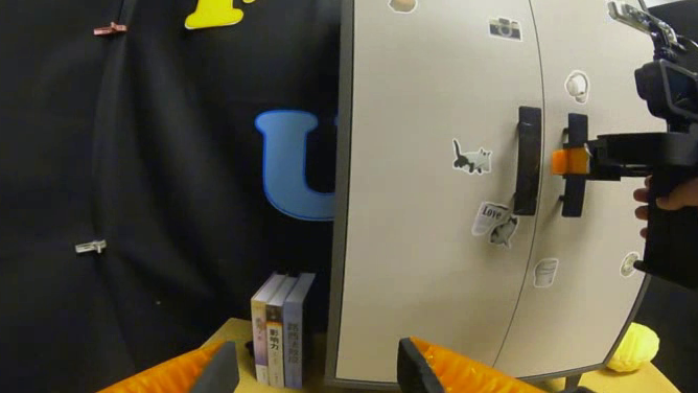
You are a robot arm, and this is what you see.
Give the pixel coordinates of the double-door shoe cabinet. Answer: (x=465, y=122)
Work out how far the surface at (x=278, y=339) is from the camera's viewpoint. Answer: approx. 56.6 cm
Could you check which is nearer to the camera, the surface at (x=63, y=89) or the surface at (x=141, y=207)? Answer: the surface at (x=63, y=89)
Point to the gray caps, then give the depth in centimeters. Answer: not in view
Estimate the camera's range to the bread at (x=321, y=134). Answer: no bread visible
